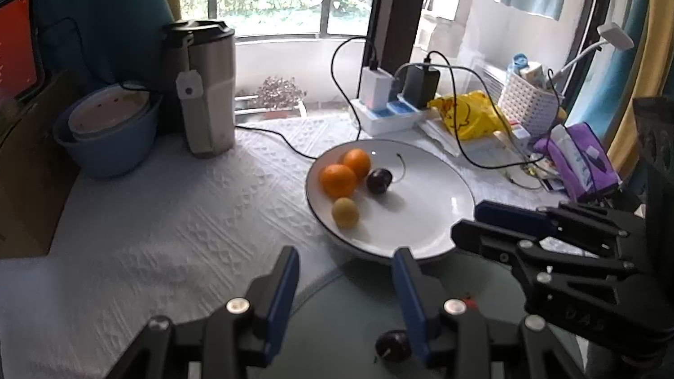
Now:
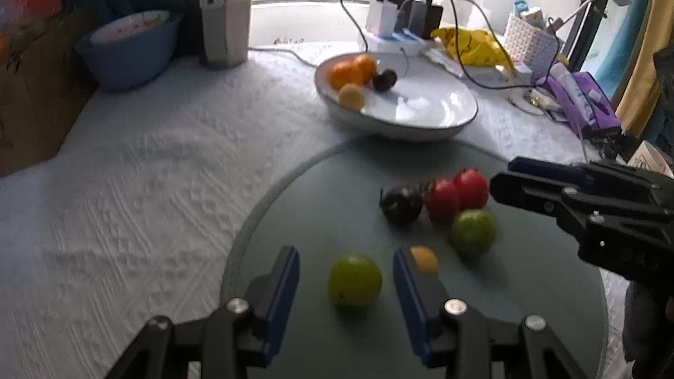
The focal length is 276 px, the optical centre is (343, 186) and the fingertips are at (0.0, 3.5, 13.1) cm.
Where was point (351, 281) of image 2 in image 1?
out of view
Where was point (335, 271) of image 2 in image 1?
out of view
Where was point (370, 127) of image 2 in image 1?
[365, 259]
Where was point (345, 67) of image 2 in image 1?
[338, 170]
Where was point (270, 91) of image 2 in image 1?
[260, 194]
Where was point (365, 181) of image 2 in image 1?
[360, 316]
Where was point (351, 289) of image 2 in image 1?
out of view
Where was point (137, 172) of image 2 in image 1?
[136, 296]
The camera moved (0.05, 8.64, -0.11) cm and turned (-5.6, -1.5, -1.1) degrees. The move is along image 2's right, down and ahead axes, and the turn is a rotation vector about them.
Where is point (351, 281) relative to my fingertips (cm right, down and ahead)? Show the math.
Match in image 1: out of view, so can't triangulate
Depth by eye ≈ 13.3 cm
Right of the camera ≈ 0.4 cm
Down from the camera ≈ 4.8 cm
From the fingertips = (right, down, depth) - fingertips = (0.4, 4.8, 13.3) - (0.0, 3.5, 13.1) = (0.4, 1.3, 0.2) cm
Would closing now pinch that exact spot? maybe
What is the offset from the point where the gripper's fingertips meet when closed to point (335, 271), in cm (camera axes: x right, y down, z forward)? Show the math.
Match in image 1: out of view, so can't triangulate
Depth by eye ≈ 13.8 cm
Right of the camera ≈ -0.4 cm
Down from the camera ≈ 4.5 cm
From the fingertips = (right, down, depth) - fingertips = (-0.4, 4.5, 13.8) - (0.0, 3.5, 13.1) = (-0.4, 1.0, 0.7) cm
Would closing now pinch that exact spot? maybe
